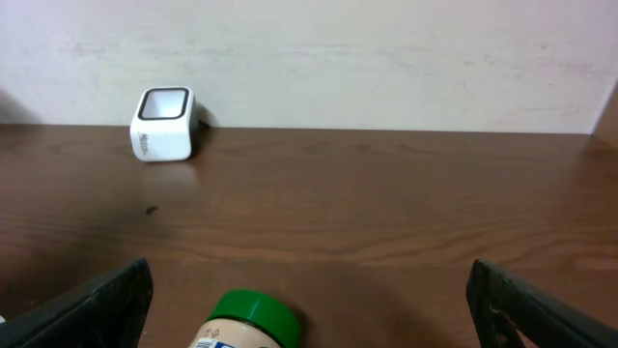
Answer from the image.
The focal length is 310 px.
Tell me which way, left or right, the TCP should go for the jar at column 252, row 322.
Going by the photo, left.
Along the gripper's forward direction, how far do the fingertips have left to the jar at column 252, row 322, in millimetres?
About 66 mm, forward only.
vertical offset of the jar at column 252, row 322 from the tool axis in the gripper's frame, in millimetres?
It's 95 mm down in the gripper's frame.
